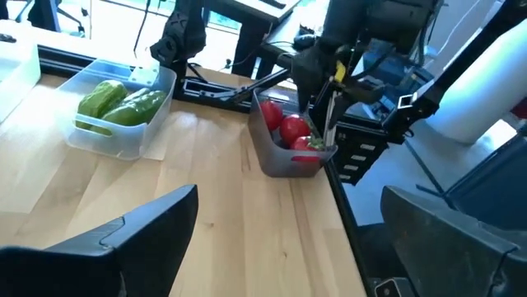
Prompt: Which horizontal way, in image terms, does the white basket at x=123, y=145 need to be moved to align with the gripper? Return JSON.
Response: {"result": "right"}

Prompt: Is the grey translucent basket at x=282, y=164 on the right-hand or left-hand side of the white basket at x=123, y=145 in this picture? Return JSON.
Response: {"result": "right"}

